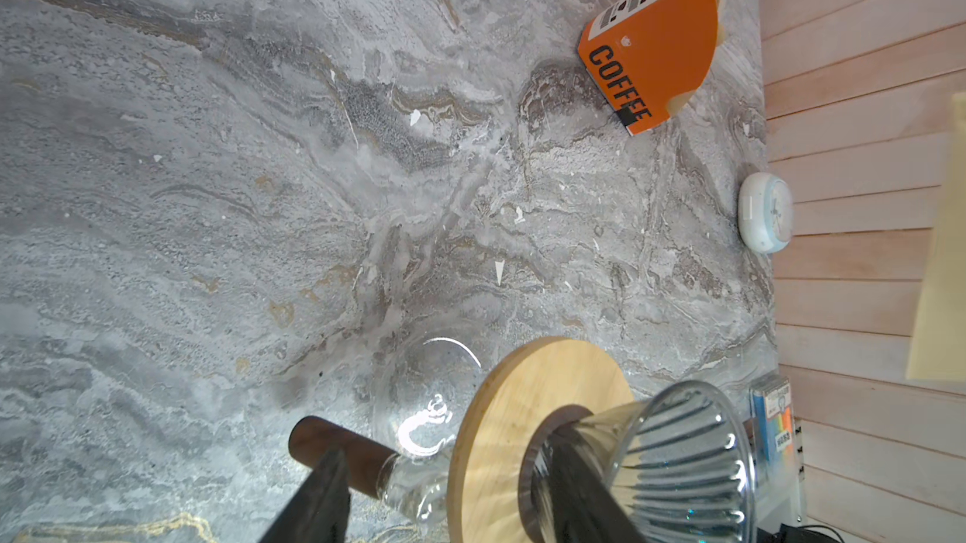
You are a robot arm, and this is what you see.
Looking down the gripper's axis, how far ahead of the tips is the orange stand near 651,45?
31.3 centimetres

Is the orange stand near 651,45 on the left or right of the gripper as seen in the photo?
Right

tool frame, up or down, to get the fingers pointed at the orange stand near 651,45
Up

